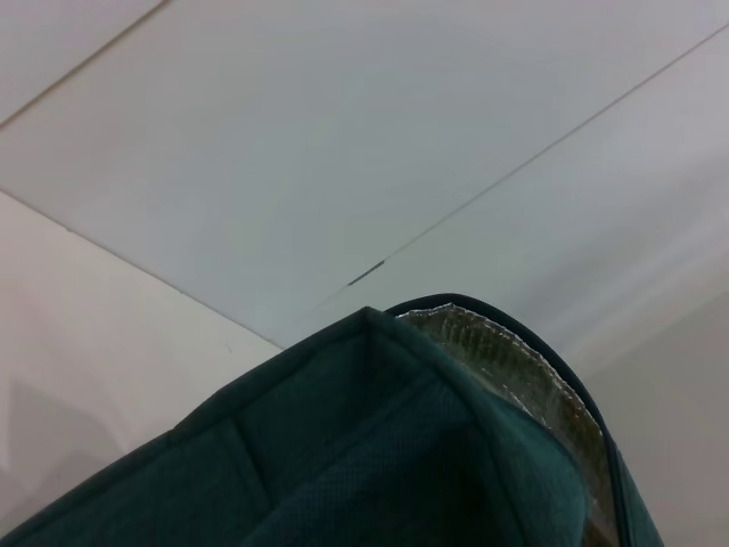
shallower of the spot at (673, 529) and the spot at (673, 248) ... spot at (673, 248)
the spot at (304, 171) depth value (cm) ... 51.9
the spot at (547, 149) camera depth (cm) ... 65.5
